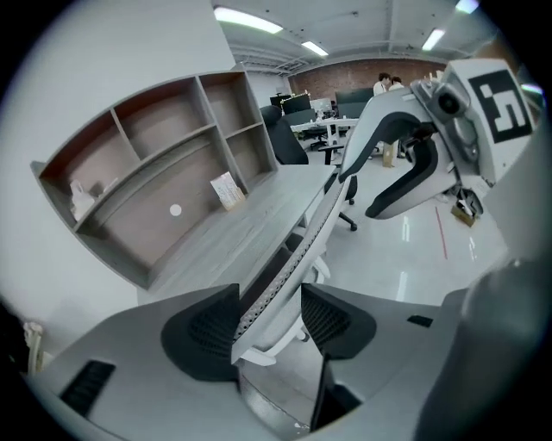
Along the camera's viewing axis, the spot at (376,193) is 1304 mm out.
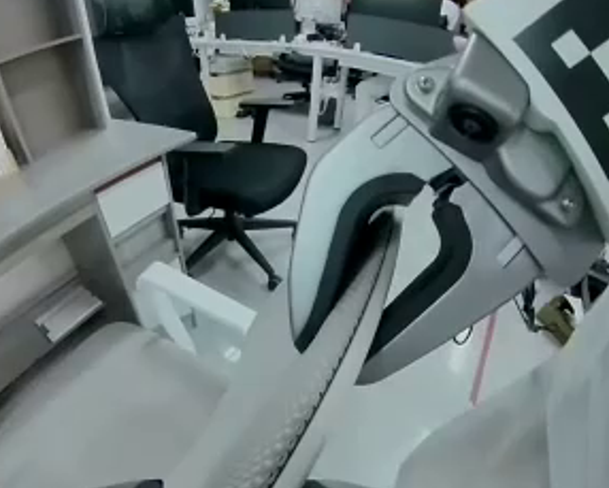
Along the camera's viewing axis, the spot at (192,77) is 1322 mm out.
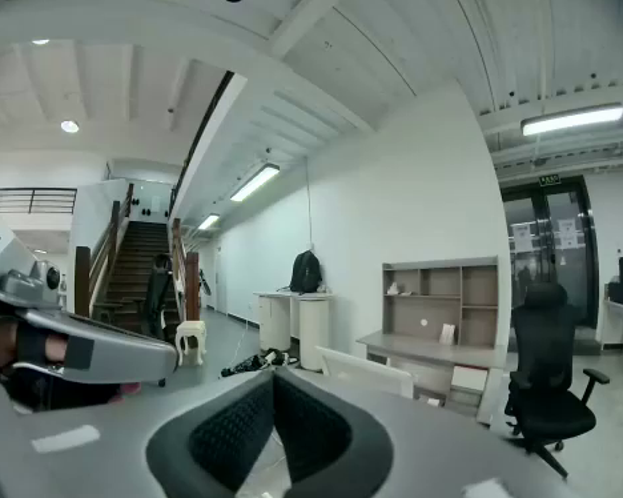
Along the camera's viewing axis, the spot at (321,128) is 2245 mm out.
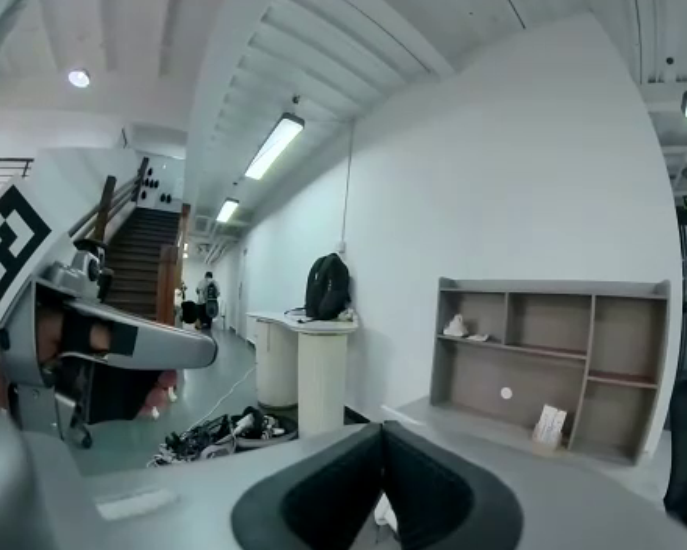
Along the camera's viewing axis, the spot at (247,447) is 1070 mm out.
